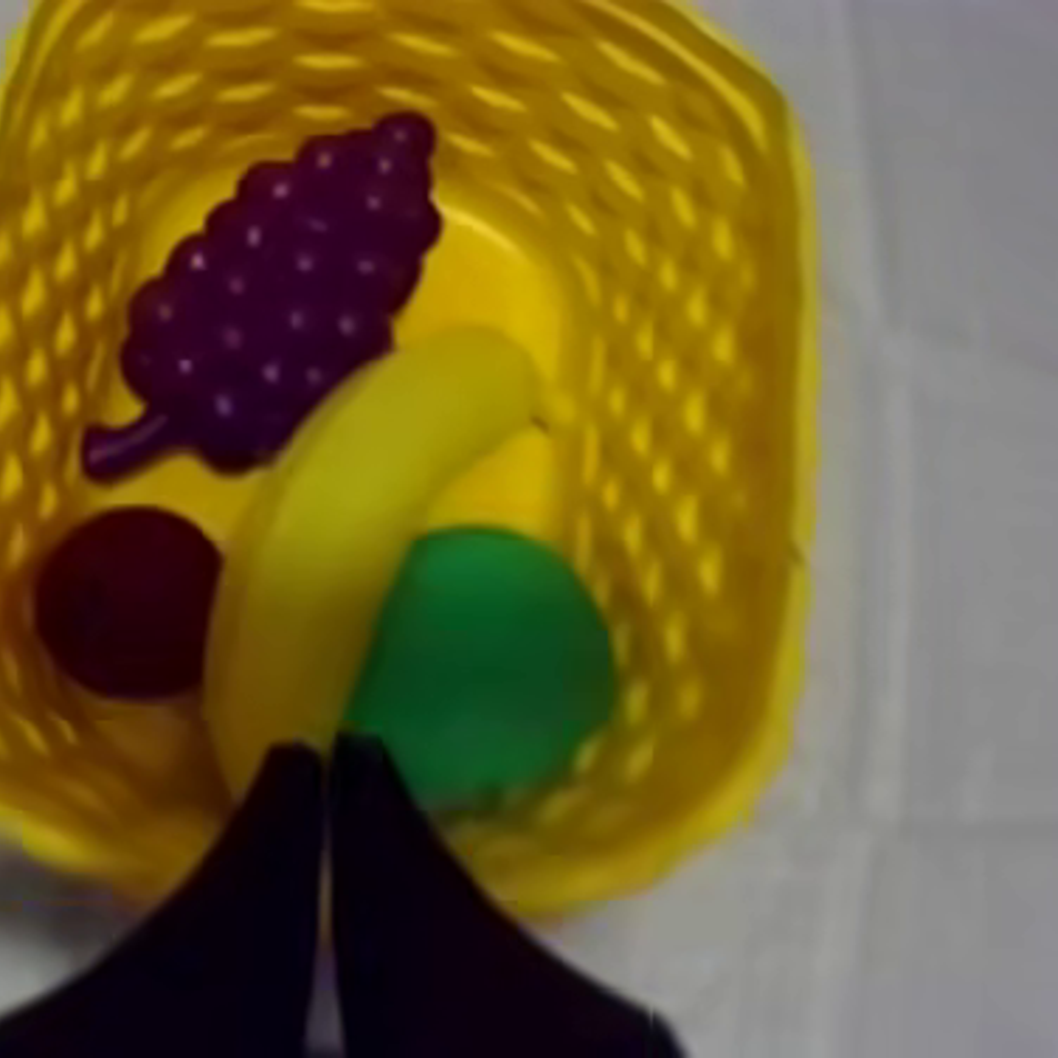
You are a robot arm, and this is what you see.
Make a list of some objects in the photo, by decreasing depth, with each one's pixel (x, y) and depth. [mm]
- dark red toy fruit: [294, 282], 256 mm
- green toy fruit: [488, 668], 243 mm
- dark red toy fruit: [122, 606], 237 mm

